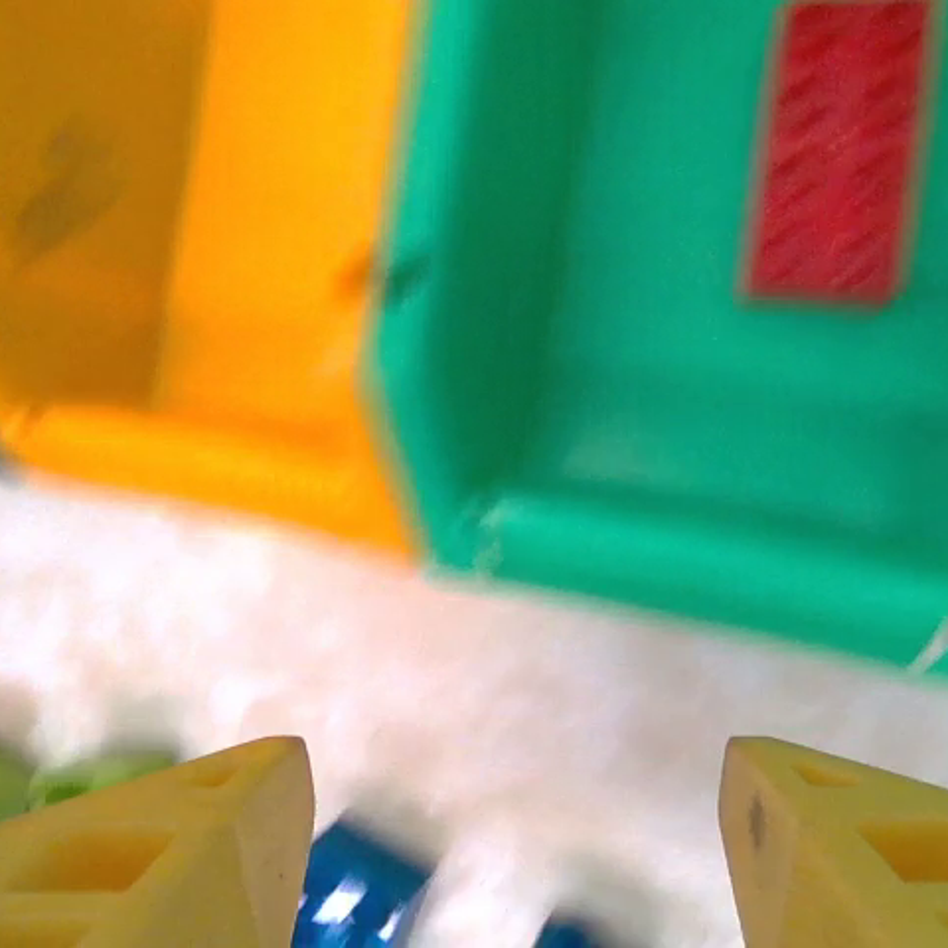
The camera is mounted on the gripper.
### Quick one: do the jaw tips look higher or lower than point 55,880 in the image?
higher

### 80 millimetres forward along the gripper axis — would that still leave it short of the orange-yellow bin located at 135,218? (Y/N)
Y

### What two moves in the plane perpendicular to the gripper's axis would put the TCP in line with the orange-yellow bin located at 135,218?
107 millimetres left / 45 millimetres up

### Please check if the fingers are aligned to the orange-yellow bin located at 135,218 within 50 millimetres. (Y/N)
N

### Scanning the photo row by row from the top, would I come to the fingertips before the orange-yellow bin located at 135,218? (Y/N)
N

